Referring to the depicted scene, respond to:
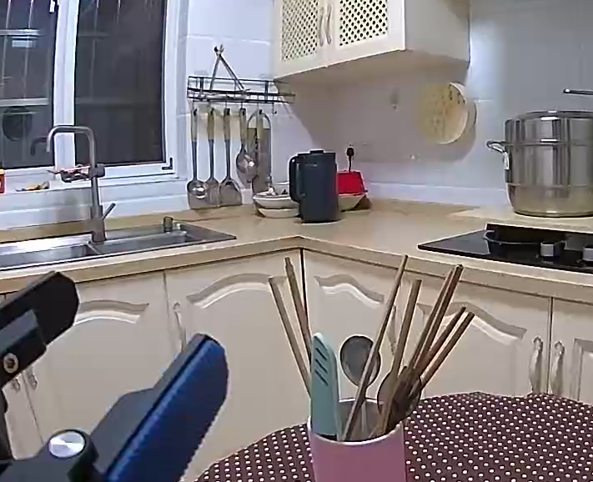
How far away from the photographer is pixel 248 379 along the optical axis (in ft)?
4.783

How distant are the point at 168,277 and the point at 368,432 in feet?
3.132

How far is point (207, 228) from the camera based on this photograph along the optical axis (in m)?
1.664

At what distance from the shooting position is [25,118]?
161.0 cm

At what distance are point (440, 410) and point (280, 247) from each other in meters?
0.908

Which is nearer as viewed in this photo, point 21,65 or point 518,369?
point 518,369

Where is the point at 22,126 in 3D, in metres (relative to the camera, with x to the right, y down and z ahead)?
(-0.991, -0.360, 1.608)

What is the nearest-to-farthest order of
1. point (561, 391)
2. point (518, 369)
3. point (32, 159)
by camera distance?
point (561, 391) → point (518, 369) → point (32, 159)

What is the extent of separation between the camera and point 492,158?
61.30 inches

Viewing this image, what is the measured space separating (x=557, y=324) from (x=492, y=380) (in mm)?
212

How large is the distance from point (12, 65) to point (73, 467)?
1884mm

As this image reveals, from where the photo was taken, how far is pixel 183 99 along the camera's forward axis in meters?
1.849

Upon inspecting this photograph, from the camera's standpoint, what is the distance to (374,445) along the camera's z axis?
37.9 centimetres

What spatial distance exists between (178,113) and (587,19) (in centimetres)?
143.6

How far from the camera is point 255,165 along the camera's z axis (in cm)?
199.5

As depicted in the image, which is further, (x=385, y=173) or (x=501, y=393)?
(x=385, y=173)

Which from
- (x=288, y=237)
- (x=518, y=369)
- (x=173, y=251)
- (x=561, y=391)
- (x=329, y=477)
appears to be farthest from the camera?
(x=288, y=237)

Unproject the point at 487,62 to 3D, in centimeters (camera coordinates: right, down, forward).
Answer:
(60.4, -58.2, 151.5)

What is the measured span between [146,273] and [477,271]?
78.4 cm

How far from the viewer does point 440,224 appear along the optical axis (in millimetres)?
1488

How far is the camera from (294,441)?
56.8 centimetres

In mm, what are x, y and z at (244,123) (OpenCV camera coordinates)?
(-210, -448, 1961)

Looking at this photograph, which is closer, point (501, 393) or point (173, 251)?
point (501, 393)
